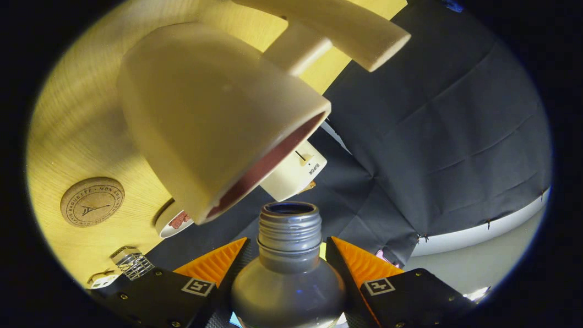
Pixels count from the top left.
the surface at (426, 167) depth: 892 millimetres
the surface at (268, 273) observed depth: 76 millimetres
distance from camera to the surface at (286, 222): 77 millimetres
